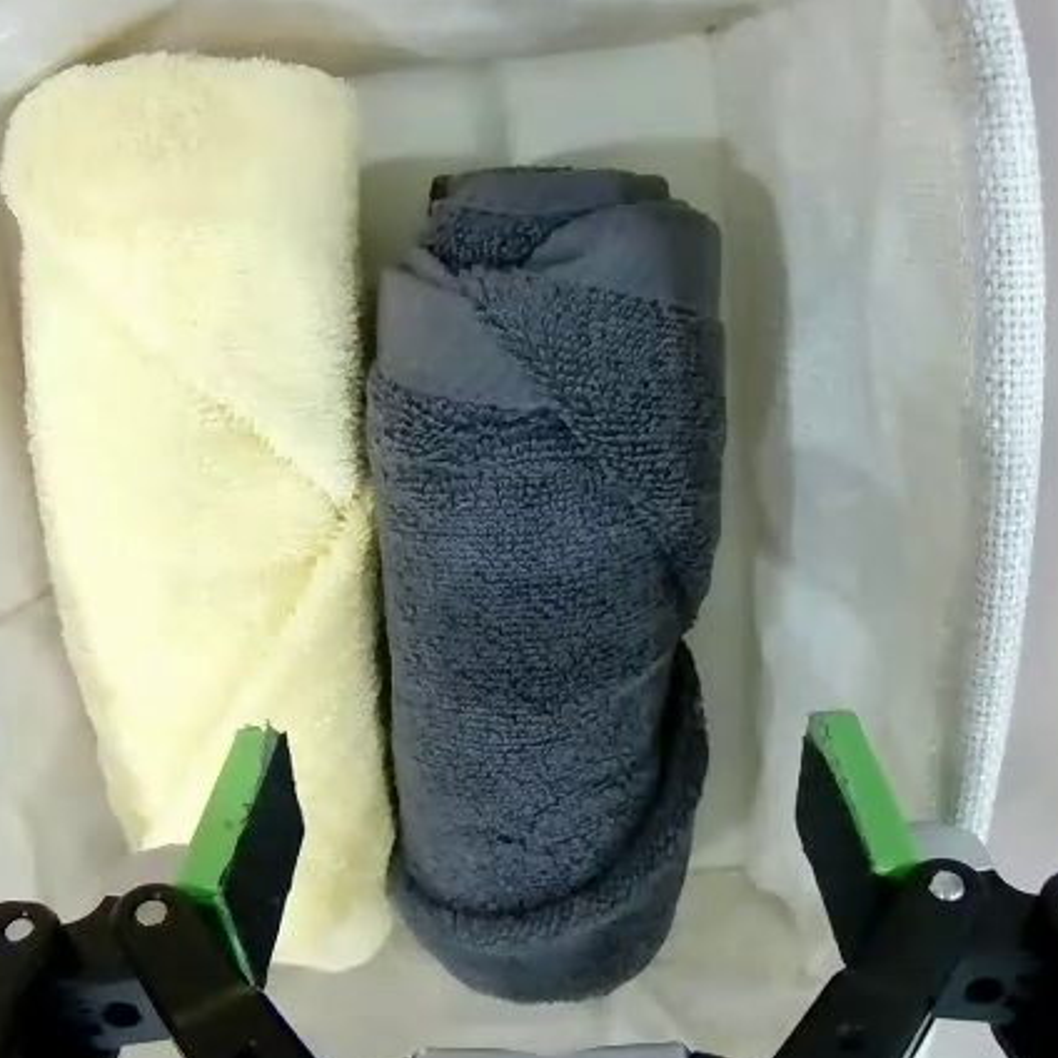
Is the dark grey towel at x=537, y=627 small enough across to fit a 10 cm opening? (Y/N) Y
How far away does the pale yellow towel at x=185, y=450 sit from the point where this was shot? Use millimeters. The camera is 169 mm from the pale yellow towel at x=185, y=450.
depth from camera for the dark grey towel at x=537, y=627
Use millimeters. 171 mm.
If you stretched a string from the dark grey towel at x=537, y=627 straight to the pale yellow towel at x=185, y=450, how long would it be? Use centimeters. Estimated: 7.7 cm.
